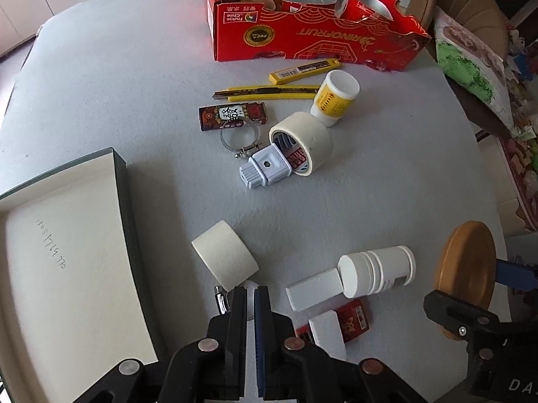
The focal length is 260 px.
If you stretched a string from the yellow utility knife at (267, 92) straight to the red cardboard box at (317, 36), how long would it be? 97 millimetres
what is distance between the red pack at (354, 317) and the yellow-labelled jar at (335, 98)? 197 millimetres
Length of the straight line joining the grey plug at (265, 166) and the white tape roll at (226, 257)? 89 millimetres
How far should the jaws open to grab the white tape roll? 30 millimetres
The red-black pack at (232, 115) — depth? 222 millimetres
